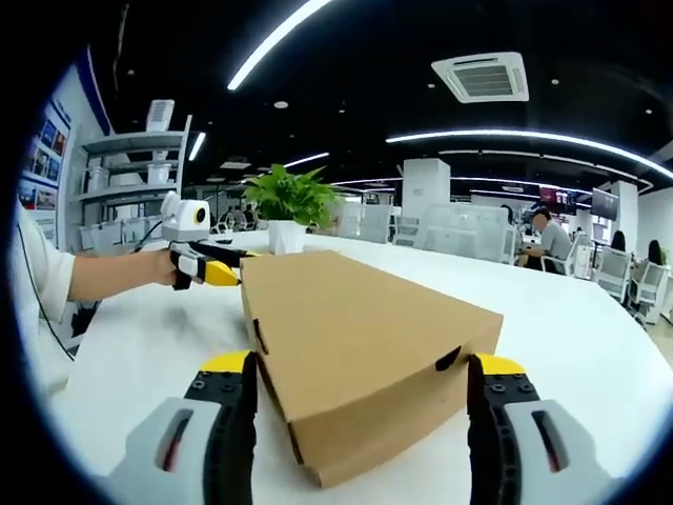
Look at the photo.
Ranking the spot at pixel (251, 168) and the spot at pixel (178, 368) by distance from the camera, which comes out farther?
The spot at pixel (251, 168) sits farther back.
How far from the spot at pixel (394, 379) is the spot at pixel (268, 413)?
About 13.8 cm, straight-line.
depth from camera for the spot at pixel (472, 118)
261.6 cm, roughly.
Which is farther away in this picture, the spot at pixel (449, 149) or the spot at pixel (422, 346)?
Farther: the spot at pixel (449, 149)
